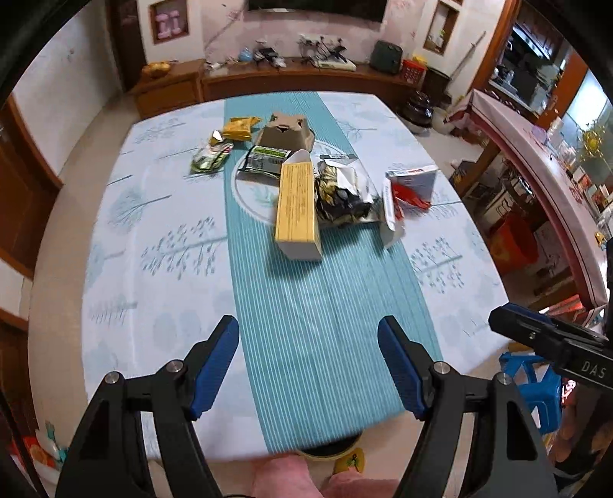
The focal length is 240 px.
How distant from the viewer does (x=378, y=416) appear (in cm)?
20.6

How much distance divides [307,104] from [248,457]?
0.622 m

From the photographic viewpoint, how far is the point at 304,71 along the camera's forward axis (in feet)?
4.075

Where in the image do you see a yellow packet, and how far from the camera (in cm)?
[240, 128], 34.2 cm

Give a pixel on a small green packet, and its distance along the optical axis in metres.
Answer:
(209, 159), 0.334 metres

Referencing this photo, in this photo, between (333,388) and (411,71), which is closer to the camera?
(333,388)

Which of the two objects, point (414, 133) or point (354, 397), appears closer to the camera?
point (354, 397)

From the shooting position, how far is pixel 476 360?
0.779ft

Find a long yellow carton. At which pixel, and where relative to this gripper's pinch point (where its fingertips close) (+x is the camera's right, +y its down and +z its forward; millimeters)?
(297, 207), offset (-8, -90, 118)

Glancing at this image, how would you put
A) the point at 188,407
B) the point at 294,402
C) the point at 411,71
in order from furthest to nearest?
the point at 411,71 > the point at 294,402 > the point at 188,407

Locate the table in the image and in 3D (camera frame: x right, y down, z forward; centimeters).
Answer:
[161, 291], at (-17.2, 3.8, 24.2)

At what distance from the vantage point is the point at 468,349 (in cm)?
24.4

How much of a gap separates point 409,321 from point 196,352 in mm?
244

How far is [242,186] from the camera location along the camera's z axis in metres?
0.321

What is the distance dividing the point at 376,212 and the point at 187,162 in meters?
0.313

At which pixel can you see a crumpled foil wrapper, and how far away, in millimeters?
(345,194), 247 millimeters

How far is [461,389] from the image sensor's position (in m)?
0.060

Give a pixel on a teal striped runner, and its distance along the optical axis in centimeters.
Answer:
(314,307), 25.6 centimeters

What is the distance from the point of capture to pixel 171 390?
63mm

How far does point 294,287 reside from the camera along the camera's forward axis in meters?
0.263

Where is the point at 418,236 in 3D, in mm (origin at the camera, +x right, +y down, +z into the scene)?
(163, -33, 312)

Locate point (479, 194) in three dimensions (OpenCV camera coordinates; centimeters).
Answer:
(112.7, -42.3, 118.3)

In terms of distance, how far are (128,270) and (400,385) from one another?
322 millimetres
